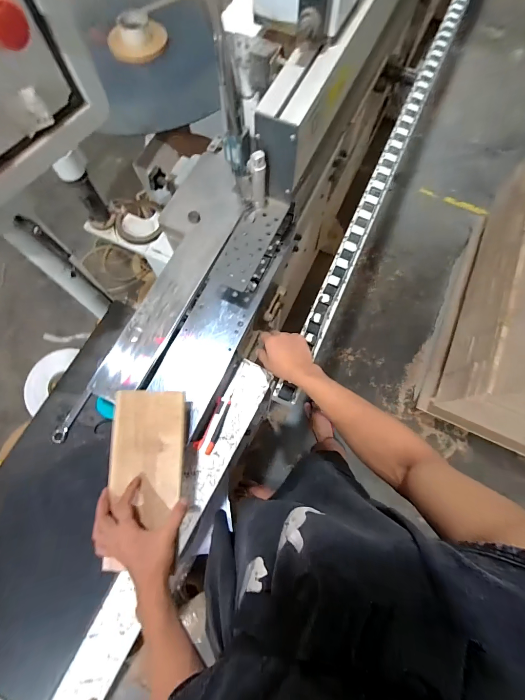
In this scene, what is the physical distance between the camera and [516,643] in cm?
15.4

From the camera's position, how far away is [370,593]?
0.204 meters

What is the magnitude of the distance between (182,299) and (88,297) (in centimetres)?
21.8

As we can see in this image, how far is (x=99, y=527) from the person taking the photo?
514mm

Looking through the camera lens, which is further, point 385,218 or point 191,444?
point 385,218

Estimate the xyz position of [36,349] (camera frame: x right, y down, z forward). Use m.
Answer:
(-1.169, -0.004, 1.636)

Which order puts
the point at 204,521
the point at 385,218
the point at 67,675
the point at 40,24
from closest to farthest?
the point at 40,24
the point at 67,675
the point at 204,521
the point at 385,218

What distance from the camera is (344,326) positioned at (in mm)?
1683

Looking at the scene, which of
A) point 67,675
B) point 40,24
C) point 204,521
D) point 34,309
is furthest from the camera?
point 34,309

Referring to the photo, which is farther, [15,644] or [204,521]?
[204,521]

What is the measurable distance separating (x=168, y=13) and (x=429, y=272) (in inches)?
66.95

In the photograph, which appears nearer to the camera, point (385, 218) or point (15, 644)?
point (15, 644)

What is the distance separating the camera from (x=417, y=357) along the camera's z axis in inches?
63.18

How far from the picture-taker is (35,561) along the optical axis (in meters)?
0.588

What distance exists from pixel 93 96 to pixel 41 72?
0.224ft

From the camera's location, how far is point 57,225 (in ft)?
6.159

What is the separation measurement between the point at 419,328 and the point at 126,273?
159.3 centimetres

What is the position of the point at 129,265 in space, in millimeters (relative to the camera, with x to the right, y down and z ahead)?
(-734, -463, 1742)

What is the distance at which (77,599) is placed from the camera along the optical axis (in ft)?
1.939

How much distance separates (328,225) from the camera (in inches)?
62.61

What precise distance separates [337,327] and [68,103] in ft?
4.785

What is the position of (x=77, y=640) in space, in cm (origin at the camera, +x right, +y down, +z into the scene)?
(-33.3, 52.4, 57.1)

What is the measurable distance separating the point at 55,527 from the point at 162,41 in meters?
1.314
